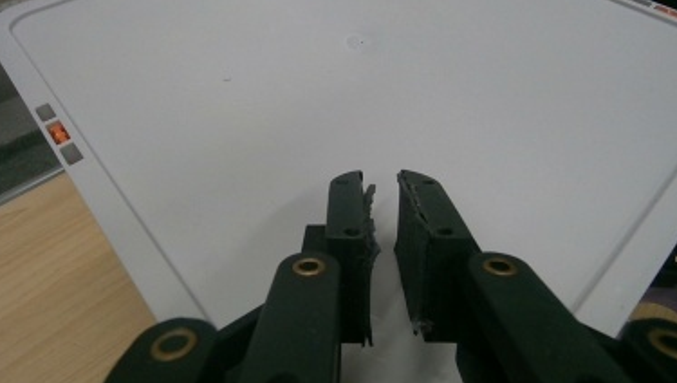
(1) Give me the range from the camera to pixel (511, 224). (Unit: millimeters) Just the number.
Solution: 114
(2) Which is nearer in depth, pixel (560, 266) or pixel (380, 47)?
Solution: pixel (560, 266)
(3) Tell me the distance from the viewpoint to pixel (212, 147). (Unit: millimeters) Just the number.
Solution: 131
(4) Checking: how far is pixel (170, 26) from my camera right now (millimeters)? Just the number.
Solution: 171
(5) Say whether pixel (40, 62) is located less than 380 millimetres from the camera that shot this. Reply YES or NO.
Solution: YES
(6) Judging from the image, how far is pixel (40, 62) from pixel (94, 190) (millimeters)? Just the number.
Solution: 80
(7) Estimate depth: pixel (94, 190). (Unit: millimeters) Just the number.
Solution: 117
